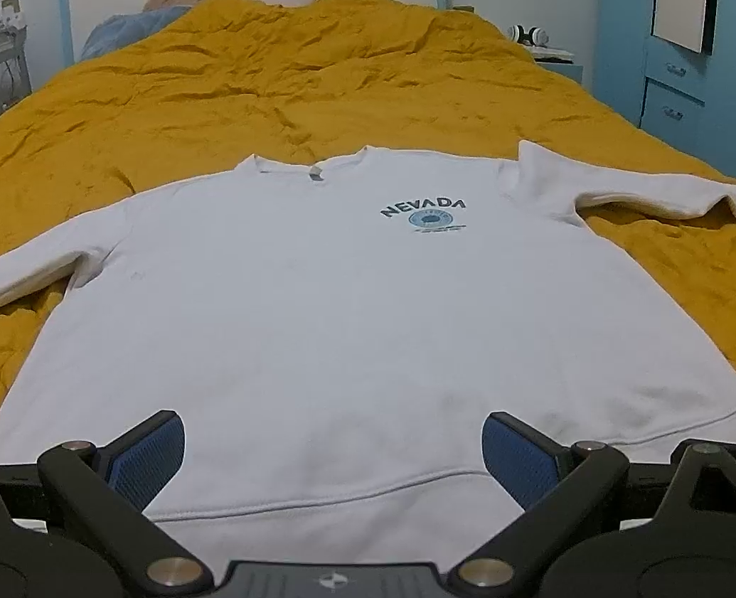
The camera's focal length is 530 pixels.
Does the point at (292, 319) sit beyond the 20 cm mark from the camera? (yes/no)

Yes

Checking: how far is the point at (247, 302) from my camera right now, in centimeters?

41.4 cm

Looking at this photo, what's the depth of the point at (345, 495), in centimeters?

25.1 cm

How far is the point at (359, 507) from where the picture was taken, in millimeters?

246 mm

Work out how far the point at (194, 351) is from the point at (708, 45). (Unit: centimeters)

197.2 cm

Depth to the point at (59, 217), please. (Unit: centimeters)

62.6 cm

